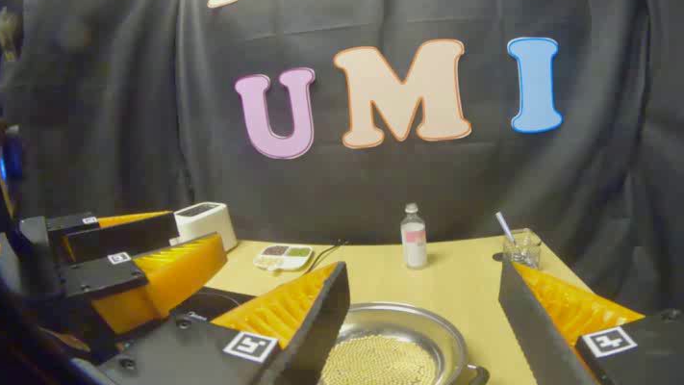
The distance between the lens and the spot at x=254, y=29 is 886 mm.
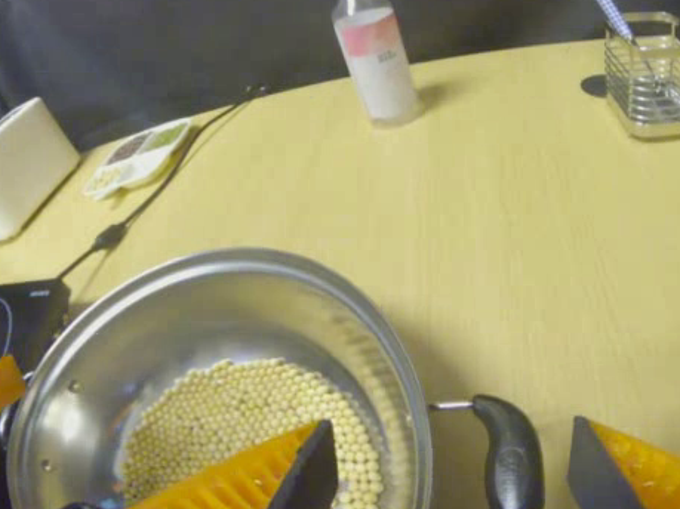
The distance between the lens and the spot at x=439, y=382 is 273 mm.
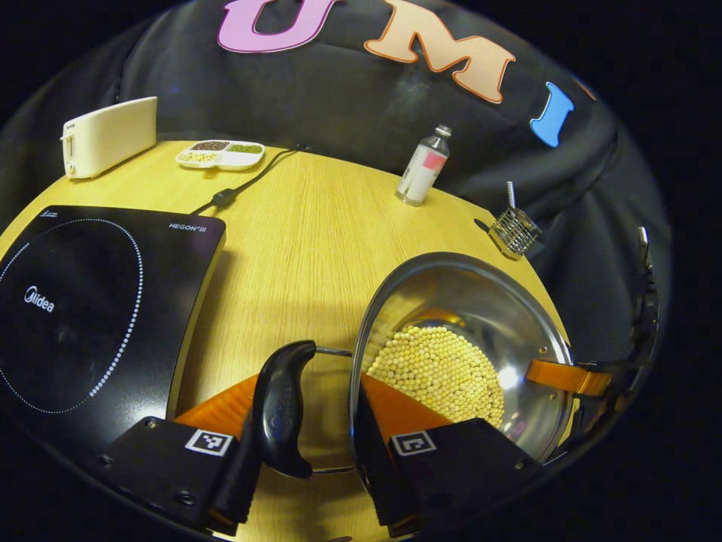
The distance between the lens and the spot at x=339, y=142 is 486 mm.
